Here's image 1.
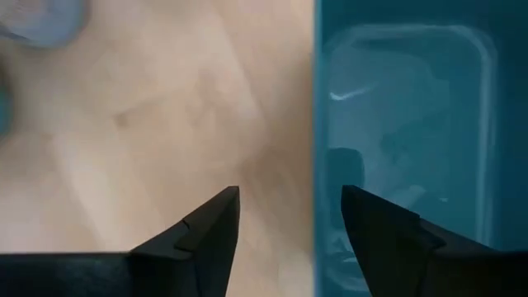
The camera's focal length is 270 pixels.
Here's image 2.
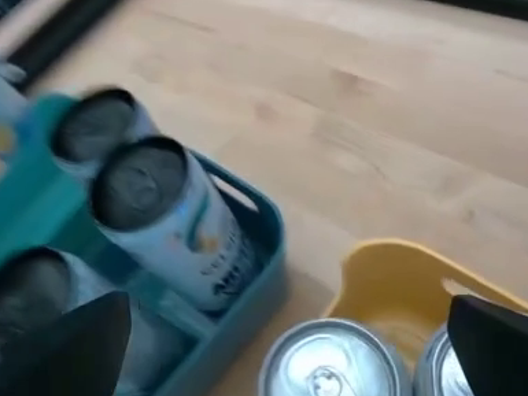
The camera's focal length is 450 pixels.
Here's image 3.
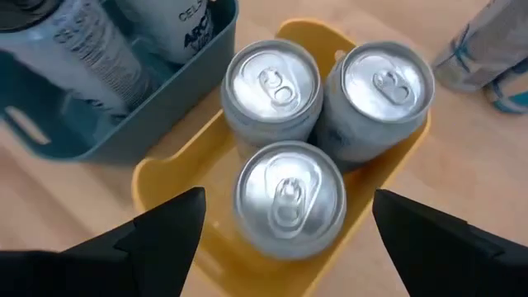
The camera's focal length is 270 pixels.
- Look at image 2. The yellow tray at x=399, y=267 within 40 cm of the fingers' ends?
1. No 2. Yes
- 2
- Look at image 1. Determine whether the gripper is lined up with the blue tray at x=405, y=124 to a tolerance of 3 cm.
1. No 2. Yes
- 1
